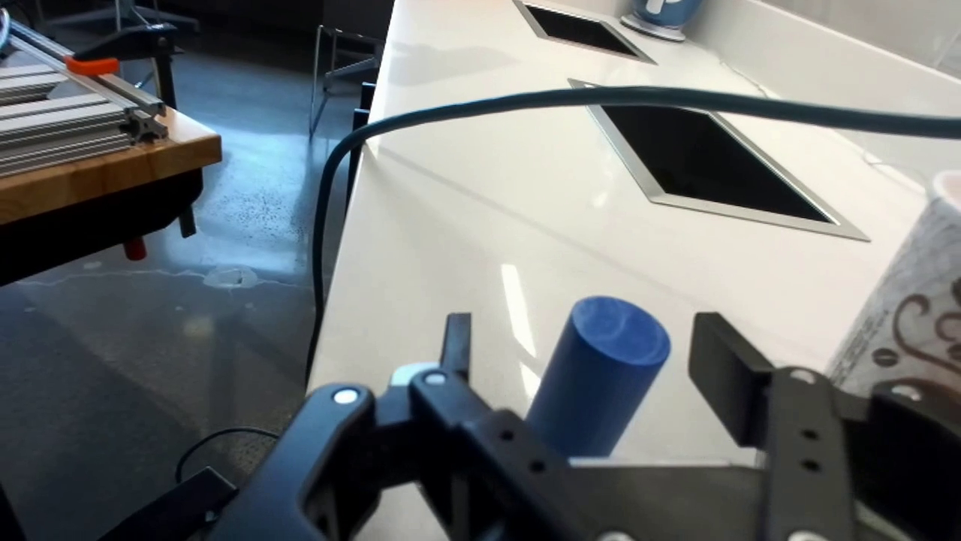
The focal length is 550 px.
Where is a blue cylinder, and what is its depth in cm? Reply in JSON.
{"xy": [601, 376], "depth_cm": 13.7}
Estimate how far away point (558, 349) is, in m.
0.15
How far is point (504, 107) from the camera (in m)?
0.28
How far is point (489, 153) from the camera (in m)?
0.38
